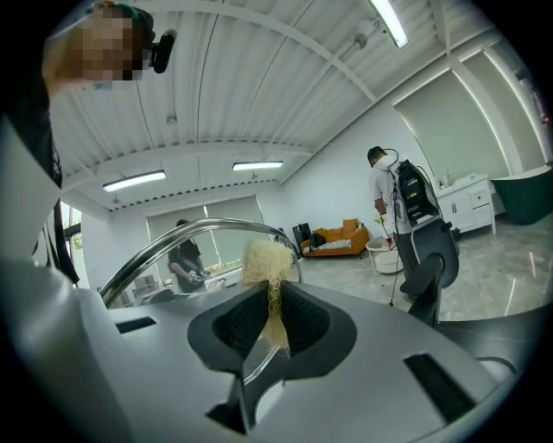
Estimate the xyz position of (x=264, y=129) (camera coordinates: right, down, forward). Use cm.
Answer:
(-20.8, -163.7, 212.3)

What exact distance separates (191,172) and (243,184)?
1.835m

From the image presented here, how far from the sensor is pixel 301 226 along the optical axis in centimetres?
398.4

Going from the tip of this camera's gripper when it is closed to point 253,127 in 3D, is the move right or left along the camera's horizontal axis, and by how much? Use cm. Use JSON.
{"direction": "left", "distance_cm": 38.8}

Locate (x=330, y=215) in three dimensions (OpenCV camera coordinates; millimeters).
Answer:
(1446, -76, 3337)

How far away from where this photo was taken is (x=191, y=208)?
11.214 feet

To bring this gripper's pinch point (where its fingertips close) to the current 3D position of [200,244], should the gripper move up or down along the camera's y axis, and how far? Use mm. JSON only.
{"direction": "down", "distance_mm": 677}

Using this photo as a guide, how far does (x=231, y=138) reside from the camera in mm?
2069

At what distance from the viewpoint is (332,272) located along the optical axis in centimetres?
220.6

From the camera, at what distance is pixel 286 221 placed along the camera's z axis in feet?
15.088

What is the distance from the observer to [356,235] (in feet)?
7.916

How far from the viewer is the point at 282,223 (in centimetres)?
453.1

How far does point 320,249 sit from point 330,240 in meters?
0.380

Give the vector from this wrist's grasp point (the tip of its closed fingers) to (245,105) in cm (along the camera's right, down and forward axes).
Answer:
(-43.2, -168.2, 141.5)

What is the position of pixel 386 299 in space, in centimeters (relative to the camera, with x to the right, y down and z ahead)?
(116.4, 85.5, 100.2)

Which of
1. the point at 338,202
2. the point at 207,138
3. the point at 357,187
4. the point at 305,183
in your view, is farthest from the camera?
the point at 305,183

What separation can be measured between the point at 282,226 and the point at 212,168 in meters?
2.844

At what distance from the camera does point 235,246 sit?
3838 millimetres

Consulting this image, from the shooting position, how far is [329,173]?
10.047 ft

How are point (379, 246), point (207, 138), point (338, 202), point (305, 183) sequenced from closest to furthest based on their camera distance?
1. point (379, 246)
2. point (207, 138)
3. point (338, 202)
4. point (305, 183)

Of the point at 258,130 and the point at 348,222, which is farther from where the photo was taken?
the point at 348,222

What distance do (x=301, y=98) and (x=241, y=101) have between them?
94.2cm

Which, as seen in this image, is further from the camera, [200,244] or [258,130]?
[200,244]

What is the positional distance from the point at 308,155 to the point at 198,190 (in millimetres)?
3238

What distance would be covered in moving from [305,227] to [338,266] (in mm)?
1830

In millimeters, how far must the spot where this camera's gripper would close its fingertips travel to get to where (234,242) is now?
4001

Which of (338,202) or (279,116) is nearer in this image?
(279,116)
